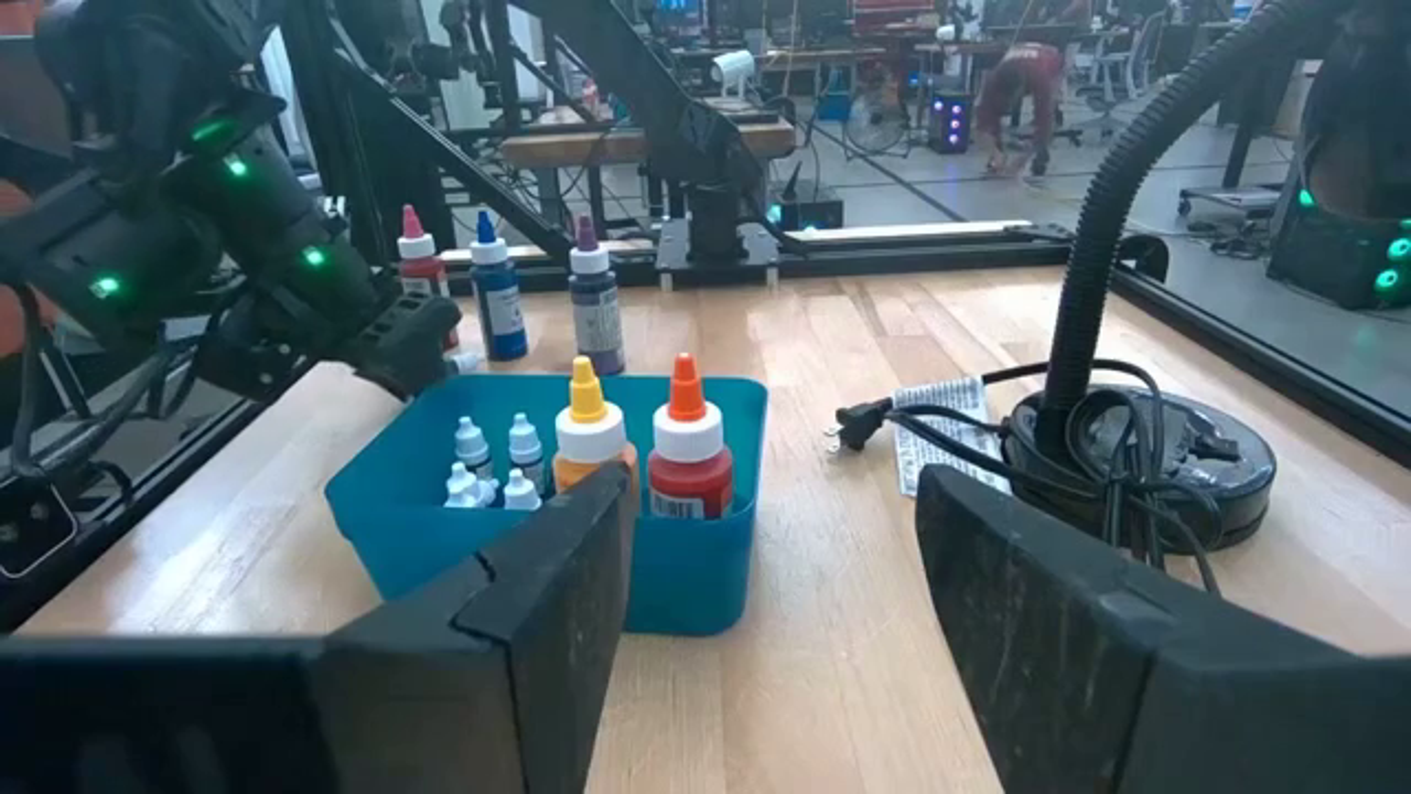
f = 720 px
* **the red-capped bottle at pixel x=688, y=464 len:** 6.2cm.
* **range to the teal tray:** 28.5cm.
* **estimated depth of the cap at pixel x=516, y=488:** 35.7cm.
* **required jaw opening for the red-capped bottle at pixel x=688, y=464:** 2.5cm.
